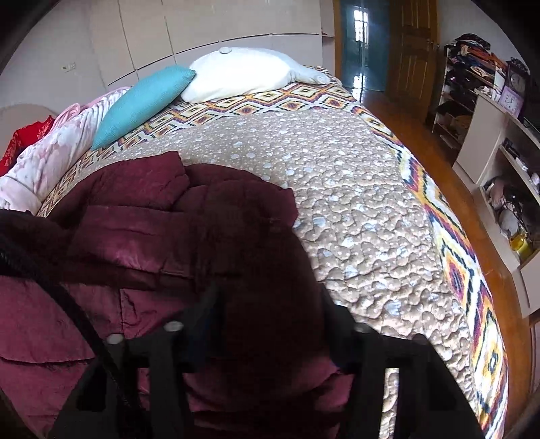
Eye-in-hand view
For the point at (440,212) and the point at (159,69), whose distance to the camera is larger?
the point at (159,69)

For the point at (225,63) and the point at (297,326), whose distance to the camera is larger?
the point at (225,63)

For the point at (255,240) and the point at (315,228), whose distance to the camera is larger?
the point at (315,228)

